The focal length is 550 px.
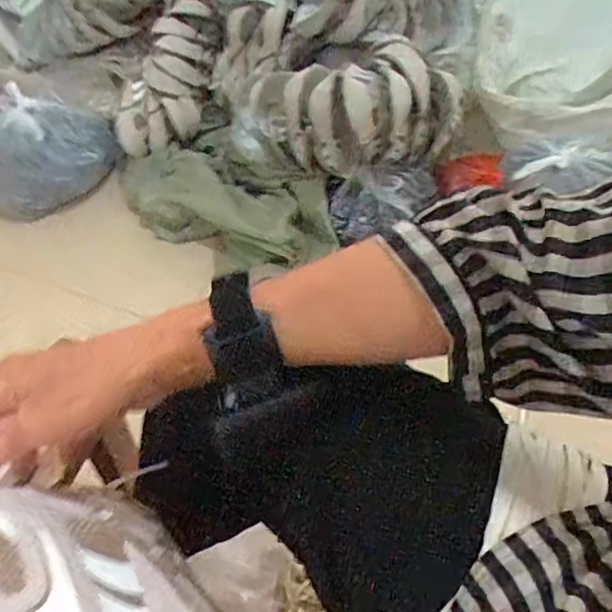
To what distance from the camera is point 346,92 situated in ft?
3.089

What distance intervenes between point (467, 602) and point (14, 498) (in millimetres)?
253

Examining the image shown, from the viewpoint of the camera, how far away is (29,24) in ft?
5.145

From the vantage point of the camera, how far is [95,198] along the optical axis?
1220 millimetres

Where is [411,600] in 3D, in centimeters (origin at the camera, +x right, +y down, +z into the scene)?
(7.1, 19.7, 36.9)

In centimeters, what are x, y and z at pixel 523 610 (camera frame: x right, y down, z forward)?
(11.2, 15.7, 28.4)

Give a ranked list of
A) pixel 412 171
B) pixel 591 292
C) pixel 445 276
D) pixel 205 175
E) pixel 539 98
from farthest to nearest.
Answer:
pixel 205 175, pixel 412 171, pixel 539 98, pixel 445 276, pixel 591 292

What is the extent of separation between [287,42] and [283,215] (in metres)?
0.563

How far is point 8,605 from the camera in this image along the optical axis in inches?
9.25

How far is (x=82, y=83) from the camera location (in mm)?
1351

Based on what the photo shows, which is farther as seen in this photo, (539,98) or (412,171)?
(412,171)

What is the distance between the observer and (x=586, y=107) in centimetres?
96.9

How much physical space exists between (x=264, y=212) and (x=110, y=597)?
865 millimetres

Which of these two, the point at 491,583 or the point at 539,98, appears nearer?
the point at 491,583

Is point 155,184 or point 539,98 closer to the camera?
point 539,98

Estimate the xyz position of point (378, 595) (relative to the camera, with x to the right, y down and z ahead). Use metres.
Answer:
(0.049, 0.196, 0.371)

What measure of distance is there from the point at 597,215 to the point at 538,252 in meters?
0.029

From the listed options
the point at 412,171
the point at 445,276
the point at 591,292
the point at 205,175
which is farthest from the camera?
the point at 205,175

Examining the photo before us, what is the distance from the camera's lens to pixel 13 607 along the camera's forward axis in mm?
236

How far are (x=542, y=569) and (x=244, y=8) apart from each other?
3.733ft

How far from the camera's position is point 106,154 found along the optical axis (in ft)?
3.939

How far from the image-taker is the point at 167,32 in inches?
49.24

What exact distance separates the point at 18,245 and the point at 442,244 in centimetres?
115.7
